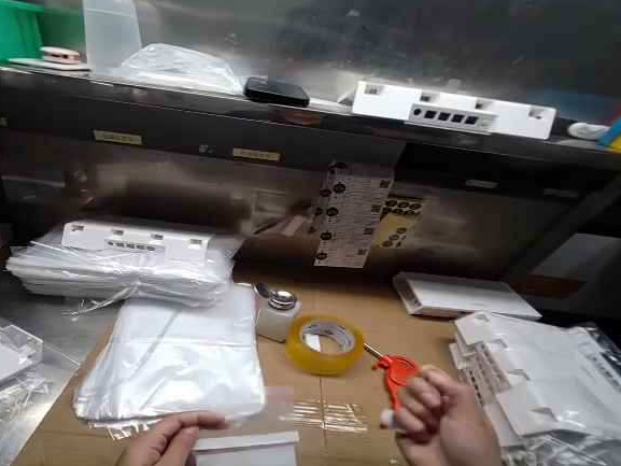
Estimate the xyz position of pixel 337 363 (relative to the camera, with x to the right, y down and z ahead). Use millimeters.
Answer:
(41, 252, 471)

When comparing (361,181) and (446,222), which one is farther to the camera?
(446,222)

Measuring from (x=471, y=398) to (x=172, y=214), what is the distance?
2.029 feet

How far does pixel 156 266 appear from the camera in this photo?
19.17 inches

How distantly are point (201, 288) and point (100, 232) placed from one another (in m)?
0.202

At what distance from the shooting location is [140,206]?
0.673m

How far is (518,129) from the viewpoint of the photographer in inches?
17.65

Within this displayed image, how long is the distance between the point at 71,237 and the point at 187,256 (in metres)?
0.187

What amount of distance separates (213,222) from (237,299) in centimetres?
22.2

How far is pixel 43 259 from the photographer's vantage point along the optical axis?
44.9cm

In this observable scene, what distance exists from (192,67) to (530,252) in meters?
0.753

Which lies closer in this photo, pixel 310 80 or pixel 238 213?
pixel 310 80

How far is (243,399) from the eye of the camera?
37.9 centimetres

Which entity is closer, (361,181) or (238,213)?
(361,181)

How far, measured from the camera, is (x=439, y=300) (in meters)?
0.647

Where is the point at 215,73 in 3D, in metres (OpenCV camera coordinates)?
(-0.113, -0.240, 0.424)

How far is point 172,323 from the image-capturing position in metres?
0.483

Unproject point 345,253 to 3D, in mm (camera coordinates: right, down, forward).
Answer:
(61, 52, 628)

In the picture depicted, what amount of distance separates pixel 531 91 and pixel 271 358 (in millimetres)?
629

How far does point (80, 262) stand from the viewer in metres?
0.457

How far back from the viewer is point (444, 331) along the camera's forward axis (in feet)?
2.020
